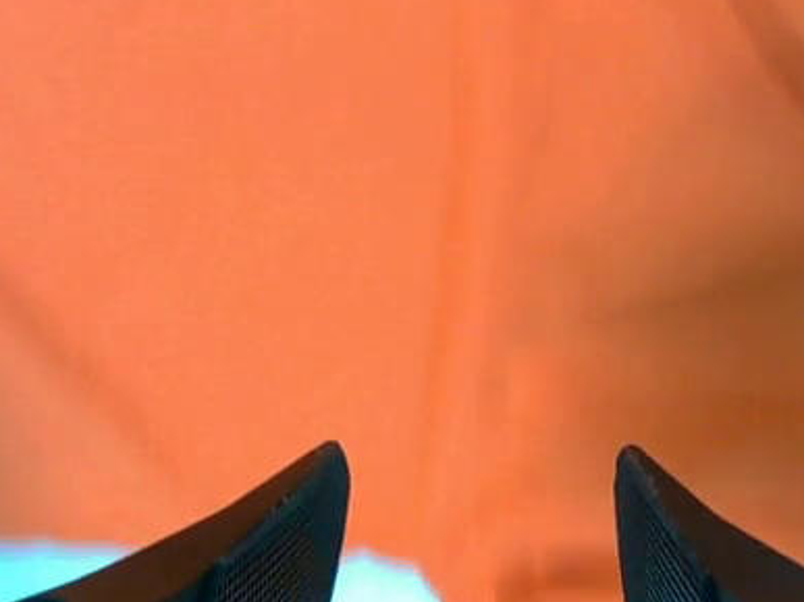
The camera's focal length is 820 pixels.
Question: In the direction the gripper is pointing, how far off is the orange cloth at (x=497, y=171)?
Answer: ~108 mm

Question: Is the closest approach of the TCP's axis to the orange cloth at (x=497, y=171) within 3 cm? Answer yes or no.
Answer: yes

